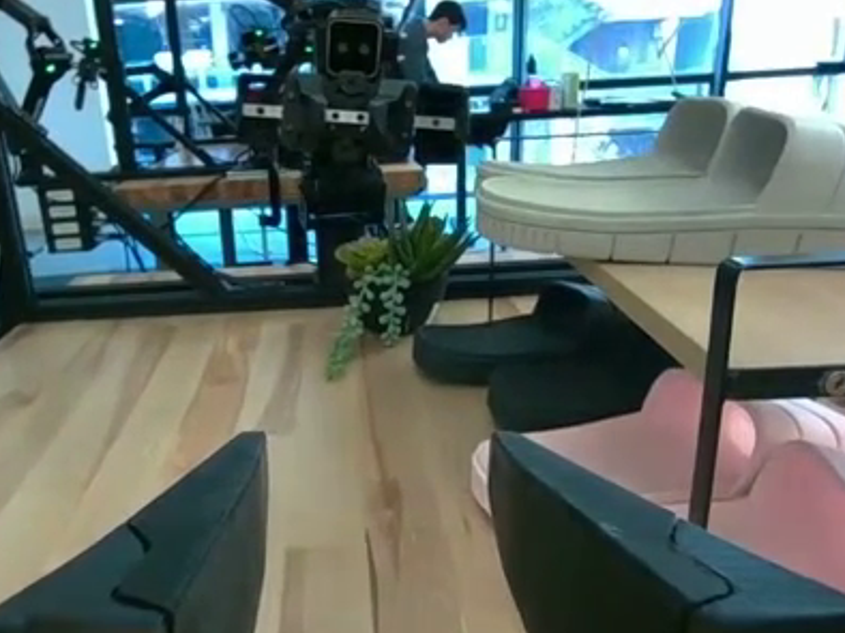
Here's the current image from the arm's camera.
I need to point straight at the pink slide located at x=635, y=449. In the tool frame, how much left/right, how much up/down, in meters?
0.171 meters right / 0.149 meters down
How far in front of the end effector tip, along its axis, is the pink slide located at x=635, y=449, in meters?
0.270 meters
